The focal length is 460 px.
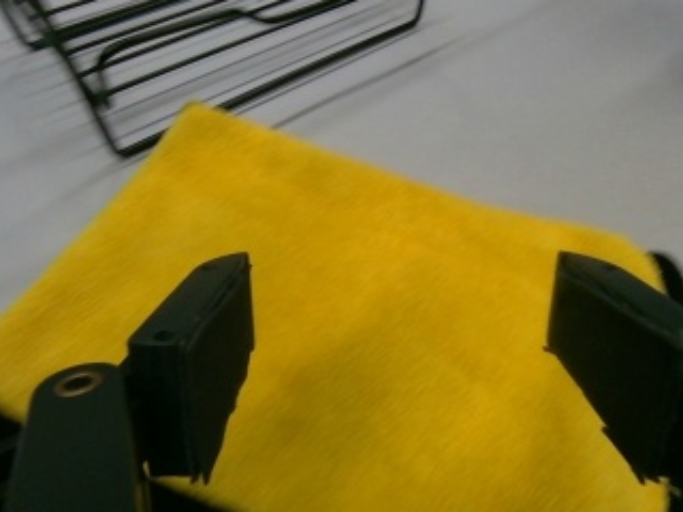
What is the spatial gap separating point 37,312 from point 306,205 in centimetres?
10.4

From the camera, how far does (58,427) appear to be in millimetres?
58

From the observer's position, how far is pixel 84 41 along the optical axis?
0.262 meters

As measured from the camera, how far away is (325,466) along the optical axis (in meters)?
0.118

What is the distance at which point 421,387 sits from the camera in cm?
15.4

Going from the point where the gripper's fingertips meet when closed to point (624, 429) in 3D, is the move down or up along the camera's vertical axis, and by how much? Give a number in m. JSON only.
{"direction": "down", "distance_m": 0.022}

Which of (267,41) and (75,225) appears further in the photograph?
(267,41)

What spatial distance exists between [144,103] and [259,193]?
0.091 meters

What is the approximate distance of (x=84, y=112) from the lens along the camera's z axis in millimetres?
228

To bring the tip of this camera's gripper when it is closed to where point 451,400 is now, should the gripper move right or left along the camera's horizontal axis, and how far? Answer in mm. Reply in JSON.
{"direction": "right", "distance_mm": 24}

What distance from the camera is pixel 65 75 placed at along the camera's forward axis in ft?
0.799

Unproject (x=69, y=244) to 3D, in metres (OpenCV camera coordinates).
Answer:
(-0.103, -0.004, 0.178)

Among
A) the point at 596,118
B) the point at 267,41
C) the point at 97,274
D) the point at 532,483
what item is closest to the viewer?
the point at 532,483

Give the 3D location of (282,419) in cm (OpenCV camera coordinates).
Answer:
(-1.6, 4.6, 13.1)

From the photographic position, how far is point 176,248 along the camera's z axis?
17.8cm

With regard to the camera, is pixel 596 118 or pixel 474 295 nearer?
pixel 474 295

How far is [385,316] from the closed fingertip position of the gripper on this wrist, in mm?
56

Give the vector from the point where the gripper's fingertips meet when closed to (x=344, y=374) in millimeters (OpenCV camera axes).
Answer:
(-11, 32, 40)

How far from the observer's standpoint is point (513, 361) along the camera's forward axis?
0.161 m

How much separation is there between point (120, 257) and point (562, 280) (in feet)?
0.495

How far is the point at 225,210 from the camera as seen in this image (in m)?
0.190

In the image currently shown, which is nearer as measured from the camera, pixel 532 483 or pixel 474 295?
pixel 532 483

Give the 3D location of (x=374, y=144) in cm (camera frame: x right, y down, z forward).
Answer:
(1.6, -5.5, 22.6)

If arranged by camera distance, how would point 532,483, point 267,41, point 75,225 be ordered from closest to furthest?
point 532,483 < point 75,225 < point 267,41

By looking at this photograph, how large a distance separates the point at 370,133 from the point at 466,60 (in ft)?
0.295

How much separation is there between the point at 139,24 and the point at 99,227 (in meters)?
0.158

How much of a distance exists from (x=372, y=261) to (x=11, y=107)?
19.3 cm
